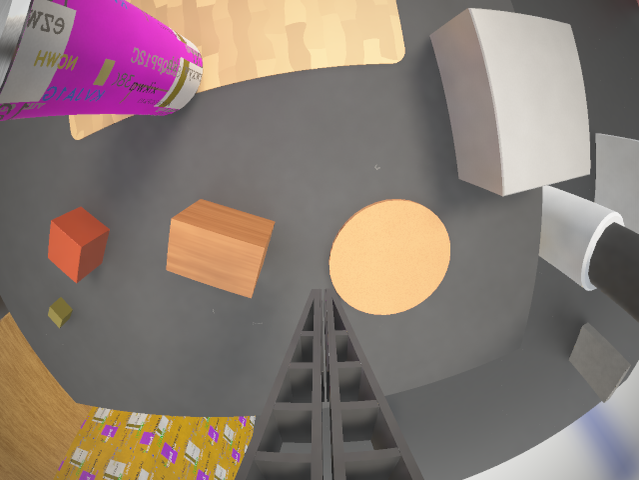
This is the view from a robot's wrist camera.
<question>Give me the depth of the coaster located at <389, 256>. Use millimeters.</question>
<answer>Around 186 mm</answer>
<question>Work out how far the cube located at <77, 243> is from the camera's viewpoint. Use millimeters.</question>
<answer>Around 142 mm</answer>
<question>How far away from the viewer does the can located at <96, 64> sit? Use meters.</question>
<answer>Around 0.056 m</answer>
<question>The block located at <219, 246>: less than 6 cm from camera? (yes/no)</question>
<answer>No</answer>
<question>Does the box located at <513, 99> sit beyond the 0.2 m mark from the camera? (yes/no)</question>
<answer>No</answer>
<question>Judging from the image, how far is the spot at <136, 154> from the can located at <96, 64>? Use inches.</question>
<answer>Around 4.6 in</answer>
